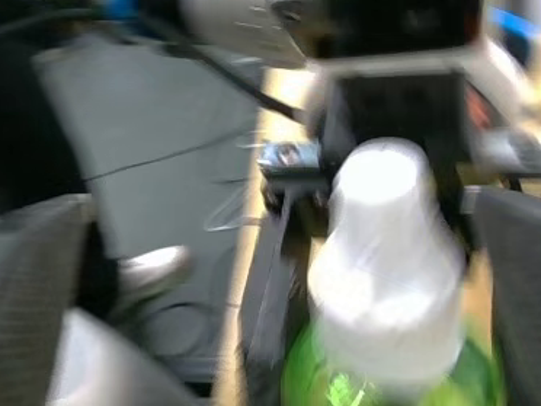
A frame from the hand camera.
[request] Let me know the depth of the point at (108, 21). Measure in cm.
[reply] The point at (108, 21) sits about 25.6 centimeters away.
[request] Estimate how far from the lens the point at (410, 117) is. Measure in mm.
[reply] It's 150 millimeters away.
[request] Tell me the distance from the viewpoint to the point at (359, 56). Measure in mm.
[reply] Estimated at 129 millimeters.
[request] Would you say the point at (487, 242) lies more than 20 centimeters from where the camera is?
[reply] no
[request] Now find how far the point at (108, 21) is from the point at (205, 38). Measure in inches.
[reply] Around 1.9 inches, point to point.
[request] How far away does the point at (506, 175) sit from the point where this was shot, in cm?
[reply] 15.4 centimeters.
